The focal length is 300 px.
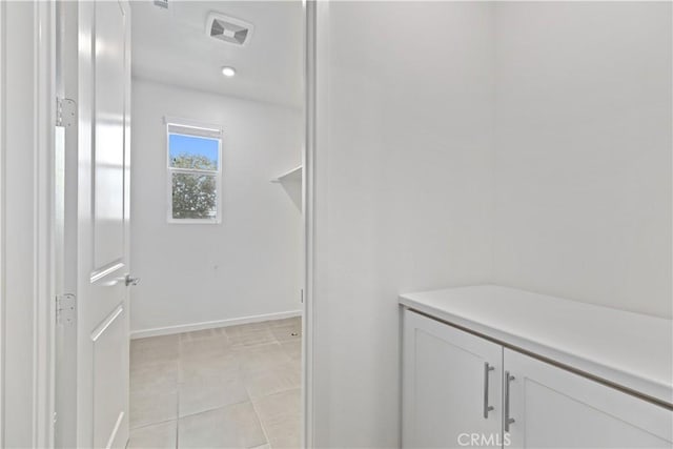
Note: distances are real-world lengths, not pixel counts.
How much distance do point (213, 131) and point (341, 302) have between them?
9.85ft

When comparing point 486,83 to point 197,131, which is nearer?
point 486,83

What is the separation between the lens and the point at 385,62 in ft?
4.37

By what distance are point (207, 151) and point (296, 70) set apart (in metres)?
1.41

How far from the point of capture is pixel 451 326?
3.65ft

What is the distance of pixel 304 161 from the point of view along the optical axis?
4.07 feet

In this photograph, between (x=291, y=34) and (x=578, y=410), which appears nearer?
(x=578, y=410)

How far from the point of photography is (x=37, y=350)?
2.80ft

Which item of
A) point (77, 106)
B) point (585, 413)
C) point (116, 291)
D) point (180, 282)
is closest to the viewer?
point (585, 413)

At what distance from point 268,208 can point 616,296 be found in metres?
3.31

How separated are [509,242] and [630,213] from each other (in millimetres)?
493

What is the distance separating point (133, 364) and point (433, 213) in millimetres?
2712

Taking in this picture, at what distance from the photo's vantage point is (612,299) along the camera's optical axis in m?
1.20

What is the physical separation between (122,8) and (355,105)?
1224 millimetres

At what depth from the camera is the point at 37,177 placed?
843 mm

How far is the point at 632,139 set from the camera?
115 cm

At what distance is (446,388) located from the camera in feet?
3.68

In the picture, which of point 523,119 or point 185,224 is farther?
point 185,224

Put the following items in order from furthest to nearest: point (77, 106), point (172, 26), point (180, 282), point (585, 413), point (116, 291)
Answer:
point (180, 282) > point (172, 26) > point (116, 291) > point (77, 106) > point (585, 413)

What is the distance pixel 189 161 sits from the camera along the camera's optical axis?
3.43 m

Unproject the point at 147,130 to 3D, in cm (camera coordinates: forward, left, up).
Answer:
(316, 200, 99)

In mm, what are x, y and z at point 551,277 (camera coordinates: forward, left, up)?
(1407, -1012, -248)

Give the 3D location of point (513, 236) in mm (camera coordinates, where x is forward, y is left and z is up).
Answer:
(1551, -919, -60)
